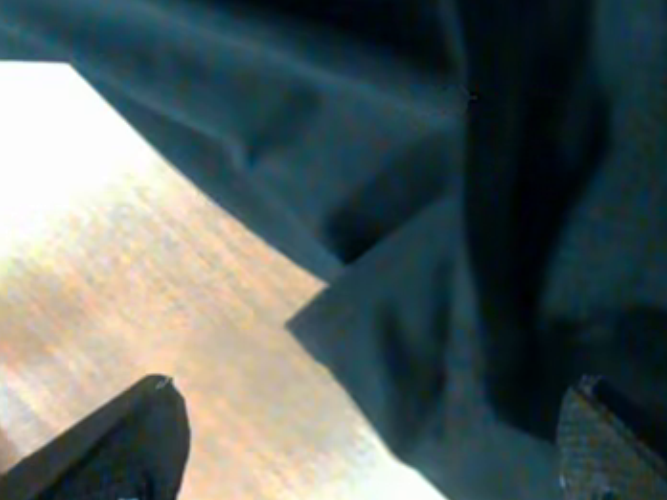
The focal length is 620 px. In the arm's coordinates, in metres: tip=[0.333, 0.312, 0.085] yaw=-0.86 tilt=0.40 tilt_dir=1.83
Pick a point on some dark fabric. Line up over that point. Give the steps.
Dark fabric: pixel (664, 205)
Going straight down, the gripper lands at: (453, 278)
Error right in the image ≈ 0.042 m
Error up in the image ≈ 0.020 m
Image right, in the arm's axes = (cos(yaw), sin(yaw)) = (cos(-0.86), sin(-0.86)) = (0.652, -0.758)
Image up, in the arm's axes = (-sin(yaw), cos(yaw)) = (0.758, 0.652)
Move = error right * image right + error up * image up = 0.042 * (0.652, -0.758) + 0.020 * (0.758, 0.652) = (0.043, -0.019) m
Target = tip + move = (0.333, 0.312) + (0.043, -0.019) = (0.376, 0.293) m
Distance to move = sqrt(0.043^2 + (-0.019)^2) = 0.047 m
Already lined up (within 0.02 m)? 0.047 >= 0.02, so no
